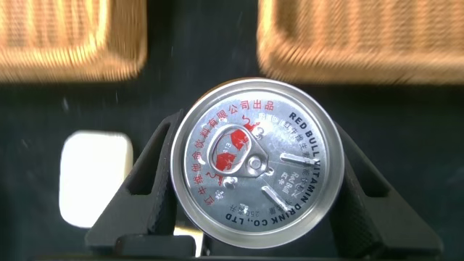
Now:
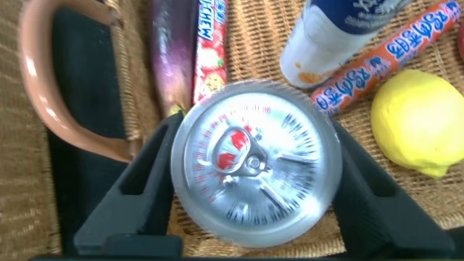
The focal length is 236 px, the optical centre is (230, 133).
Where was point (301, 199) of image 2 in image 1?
moved
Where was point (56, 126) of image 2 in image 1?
out of view
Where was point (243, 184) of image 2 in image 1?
moved
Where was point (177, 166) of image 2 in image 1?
moved
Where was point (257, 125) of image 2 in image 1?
moved
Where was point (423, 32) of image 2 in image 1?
out of view
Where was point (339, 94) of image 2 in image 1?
out of view
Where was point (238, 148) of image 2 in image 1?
moved
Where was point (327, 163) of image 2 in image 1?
moved
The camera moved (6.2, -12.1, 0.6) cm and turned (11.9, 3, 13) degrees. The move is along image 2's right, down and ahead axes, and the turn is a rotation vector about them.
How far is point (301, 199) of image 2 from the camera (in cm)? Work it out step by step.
In image 1: it moved, so can't triangulate
Estimated depth ≈ 8.2 cm
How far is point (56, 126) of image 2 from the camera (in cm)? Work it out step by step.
In image 1: out of view, so can't triangulate
Estimated depth ≈ 12.5 cm
